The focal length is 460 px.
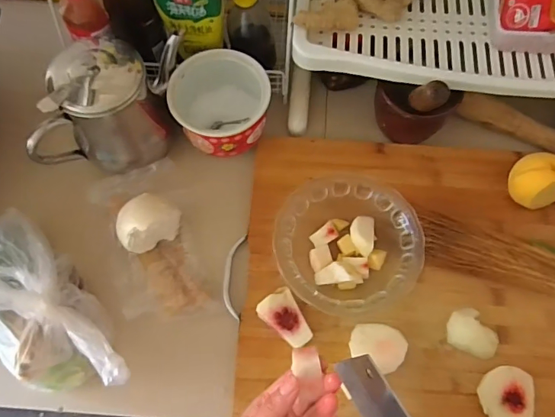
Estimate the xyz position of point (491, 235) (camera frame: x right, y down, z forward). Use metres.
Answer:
(0.256, 0.032, 0.543)

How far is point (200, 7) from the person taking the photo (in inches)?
21.13

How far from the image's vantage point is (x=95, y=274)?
1.858 feet

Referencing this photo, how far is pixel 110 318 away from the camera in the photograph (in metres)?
0.534

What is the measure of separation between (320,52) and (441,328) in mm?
355

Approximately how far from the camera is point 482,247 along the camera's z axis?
0.526 metres

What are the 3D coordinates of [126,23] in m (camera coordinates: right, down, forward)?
(-0.186, -0.228, 0.573)

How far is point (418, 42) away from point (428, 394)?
420 mm

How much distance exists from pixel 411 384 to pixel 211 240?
0.956 feet

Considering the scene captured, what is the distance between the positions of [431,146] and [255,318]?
12.84 inches

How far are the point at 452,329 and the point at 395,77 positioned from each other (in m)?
0.307

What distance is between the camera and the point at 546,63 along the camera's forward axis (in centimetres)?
55.9

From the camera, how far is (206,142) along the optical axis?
0.581 metres

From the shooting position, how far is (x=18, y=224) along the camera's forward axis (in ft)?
1.737

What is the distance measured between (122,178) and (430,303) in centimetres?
41.1

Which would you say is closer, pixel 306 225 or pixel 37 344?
pixel 37 344

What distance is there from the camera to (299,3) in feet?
1.905

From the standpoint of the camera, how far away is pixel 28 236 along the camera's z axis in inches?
20.57

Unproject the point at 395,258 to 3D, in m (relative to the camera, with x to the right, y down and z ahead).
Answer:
(0.137, 0.058, 0.532)

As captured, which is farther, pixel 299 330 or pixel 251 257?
pixel 251 257

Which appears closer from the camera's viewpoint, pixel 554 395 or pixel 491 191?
pixel 554 395
